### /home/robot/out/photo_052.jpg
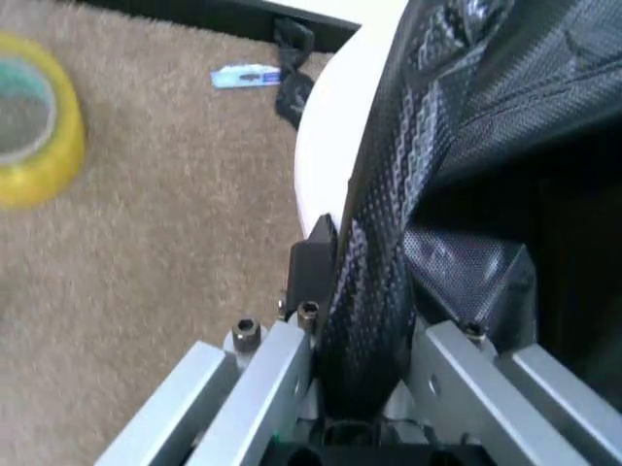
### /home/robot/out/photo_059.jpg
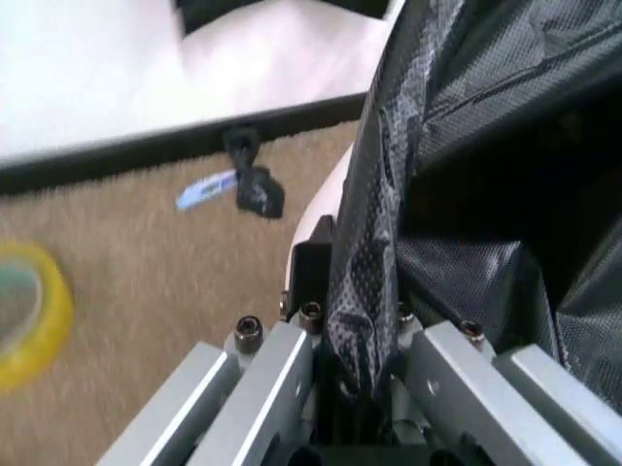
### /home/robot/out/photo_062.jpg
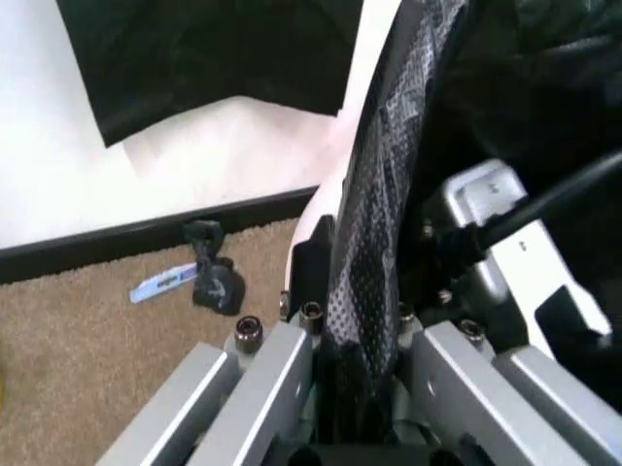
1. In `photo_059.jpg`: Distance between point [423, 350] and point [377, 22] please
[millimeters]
528 mm
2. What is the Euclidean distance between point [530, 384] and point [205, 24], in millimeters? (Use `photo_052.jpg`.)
485 mm
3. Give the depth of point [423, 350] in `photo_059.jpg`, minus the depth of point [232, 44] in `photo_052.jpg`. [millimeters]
-377 mm
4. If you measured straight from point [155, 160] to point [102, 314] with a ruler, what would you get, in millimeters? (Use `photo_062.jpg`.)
192 mm
